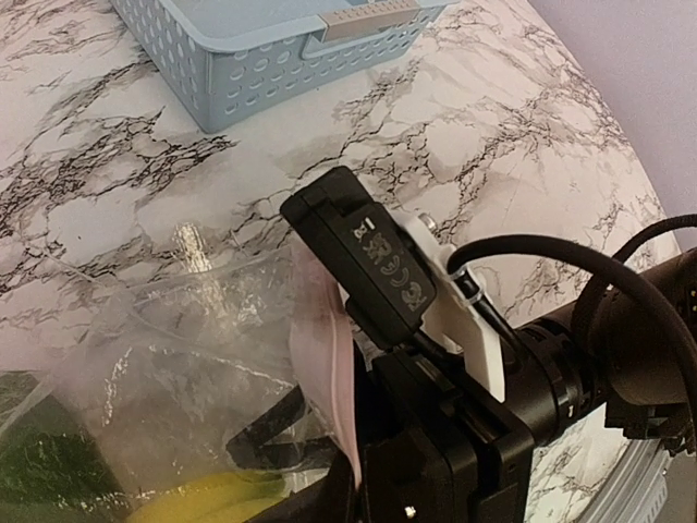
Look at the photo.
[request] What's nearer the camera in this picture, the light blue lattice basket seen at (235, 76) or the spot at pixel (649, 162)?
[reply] light blue lattice basket seen at (235, 76)
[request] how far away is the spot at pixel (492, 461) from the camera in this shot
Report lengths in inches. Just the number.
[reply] 3.7
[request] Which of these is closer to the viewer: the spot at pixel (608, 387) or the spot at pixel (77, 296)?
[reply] spot at pixel (608, 387)
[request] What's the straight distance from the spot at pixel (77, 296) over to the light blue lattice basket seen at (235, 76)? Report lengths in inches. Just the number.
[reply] 5.7
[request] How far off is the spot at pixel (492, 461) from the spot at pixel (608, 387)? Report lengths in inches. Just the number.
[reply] 3.3
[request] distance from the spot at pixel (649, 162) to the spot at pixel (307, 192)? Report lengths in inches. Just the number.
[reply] 23.8
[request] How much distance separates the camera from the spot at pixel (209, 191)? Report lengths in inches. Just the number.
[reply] 7.9
